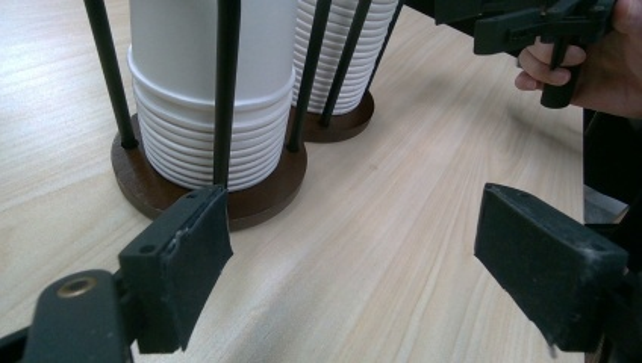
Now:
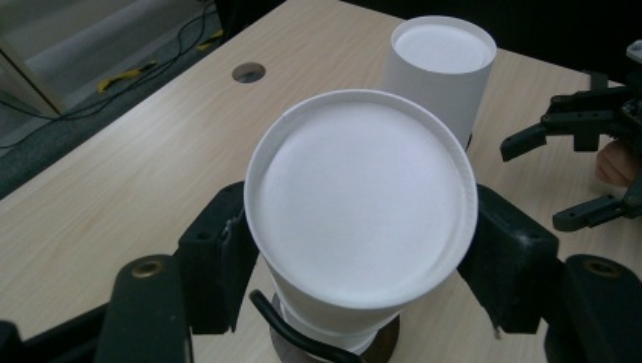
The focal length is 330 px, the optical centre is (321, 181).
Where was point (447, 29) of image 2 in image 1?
out of view
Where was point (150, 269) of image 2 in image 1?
on the gripper
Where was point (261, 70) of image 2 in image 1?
out of view
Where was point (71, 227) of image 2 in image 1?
out of view
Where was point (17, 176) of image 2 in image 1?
out of view
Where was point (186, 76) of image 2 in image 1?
out of view
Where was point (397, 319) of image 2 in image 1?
[303, 168]
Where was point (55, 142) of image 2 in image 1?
out of view
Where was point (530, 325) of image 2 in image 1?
on the gripper
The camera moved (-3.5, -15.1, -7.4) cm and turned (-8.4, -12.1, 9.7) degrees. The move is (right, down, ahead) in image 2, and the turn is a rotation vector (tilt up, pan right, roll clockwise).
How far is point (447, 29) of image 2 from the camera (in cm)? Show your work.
Same point in image 1: out of view, so can't triangulate
Depth by eye: about 18.1 cm
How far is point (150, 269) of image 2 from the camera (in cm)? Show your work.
Same point in image 1: it moves with the camera, so can't triangulate
Depth by eye: about 6.5 cm
